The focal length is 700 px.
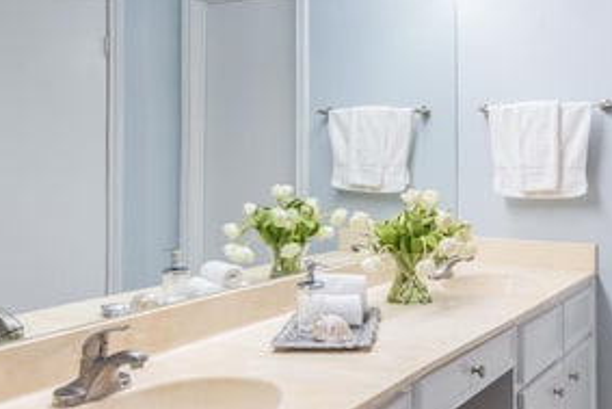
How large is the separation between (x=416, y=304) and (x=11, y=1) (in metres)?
1.23

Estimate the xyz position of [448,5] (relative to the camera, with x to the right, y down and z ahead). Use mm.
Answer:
(552, -770, 2609)

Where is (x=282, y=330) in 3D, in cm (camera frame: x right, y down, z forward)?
(-5, 30, 171)

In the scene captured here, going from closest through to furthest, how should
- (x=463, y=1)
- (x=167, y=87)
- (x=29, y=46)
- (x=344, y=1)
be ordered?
(x=29, y=46) < (x=167, y=87) < (x=344, y=1) < (x=463, y=1)

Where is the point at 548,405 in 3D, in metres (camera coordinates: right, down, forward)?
(0.73, 0.61, 2.03)

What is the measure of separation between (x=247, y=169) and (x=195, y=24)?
380 millimetres

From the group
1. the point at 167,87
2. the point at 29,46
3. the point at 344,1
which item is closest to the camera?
the point at 29,46

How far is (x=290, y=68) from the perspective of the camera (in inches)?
79.3

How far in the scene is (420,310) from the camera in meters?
1.93

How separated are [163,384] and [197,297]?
319 millimetres

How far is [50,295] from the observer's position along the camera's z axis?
4.86ft

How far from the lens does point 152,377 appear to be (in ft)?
4.73

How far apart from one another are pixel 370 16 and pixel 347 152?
1.57ft

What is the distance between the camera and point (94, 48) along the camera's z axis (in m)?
1.55

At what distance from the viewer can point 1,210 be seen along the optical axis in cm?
143

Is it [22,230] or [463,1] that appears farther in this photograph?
[463,1]

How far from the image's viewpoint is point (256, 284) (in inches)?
72.6

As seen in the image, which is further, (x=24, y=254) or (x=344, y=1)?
(x=344, y=1)

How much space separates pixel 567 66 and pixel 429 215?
886 mm

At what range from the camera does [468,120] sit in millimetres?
2648

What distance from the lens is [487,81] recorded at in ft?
8.53

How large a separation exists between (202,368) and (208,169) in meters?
0.52
